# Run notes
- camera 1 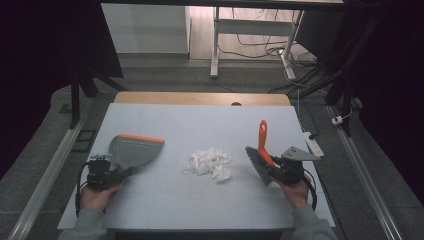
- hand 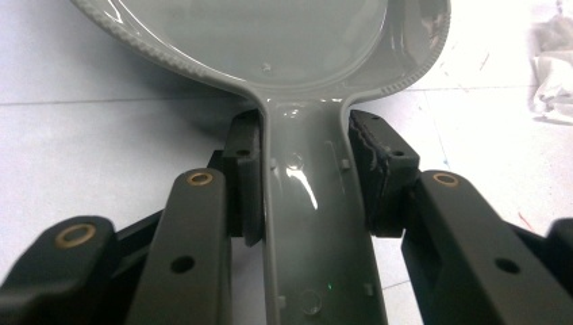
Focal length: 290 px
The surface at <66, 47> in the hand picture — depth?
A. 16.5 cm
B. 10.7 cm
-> B
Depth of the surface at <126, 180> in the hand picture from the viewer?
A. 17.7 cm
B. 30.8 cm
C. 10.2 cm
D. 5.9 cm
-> C
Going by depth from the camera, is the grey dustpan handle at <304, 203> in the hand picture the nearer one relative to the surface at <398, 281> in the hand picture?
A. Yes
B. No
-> A
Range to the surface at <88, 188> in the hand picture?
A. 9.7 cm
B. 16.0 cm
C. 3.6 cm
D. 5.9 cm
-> A
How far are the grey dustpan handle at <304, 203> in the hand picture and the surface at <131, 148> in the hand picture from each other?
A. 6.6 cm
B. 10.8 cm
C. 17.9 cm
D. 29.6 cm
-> A
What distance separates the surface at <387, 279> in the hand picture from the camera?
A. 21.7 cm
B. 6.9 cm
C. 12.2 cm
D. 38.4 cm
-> C
